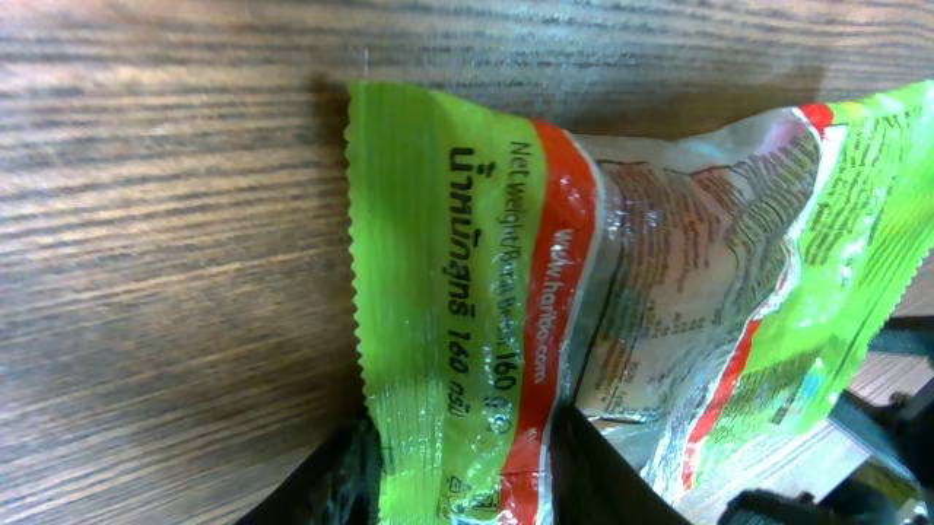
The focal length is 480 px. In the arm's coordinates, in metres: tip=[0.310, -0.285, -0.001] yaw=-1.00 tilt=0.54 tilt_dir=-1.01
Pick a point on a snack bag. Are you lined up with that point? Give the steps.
Snack bag: at (657, 282)
Where the gripper would land: (463, 431)
Offset right in the picture ≈ 0.039 m
Offset up in the picture ≈ 0.029 m
Picture right, in the arm's axes = (cos(yaw), sin(yaw)) = (cos(-1.00), sin(-1.00)) = (0.540, -0.841)
Picture up, in the arm's axes = (-sin(yaw), cos(yaw)) = (0.841, 0.540)
Move = offset right * picture right + offset up * picture up = 0.039 * (0.540, -0.841) + 0.029 * (0.841, 0.540) = (0.045, -0.017) m
Target = tip + move = (0.310, -0.285) + (0.045, -0.017) = (0.355, -0.302) m
Distance to move = sqrt(0.045^2 + (-0.017)^2) = 0.048 m
Lined up (within 0.02 m)? 0.048 >= 0.02, so no
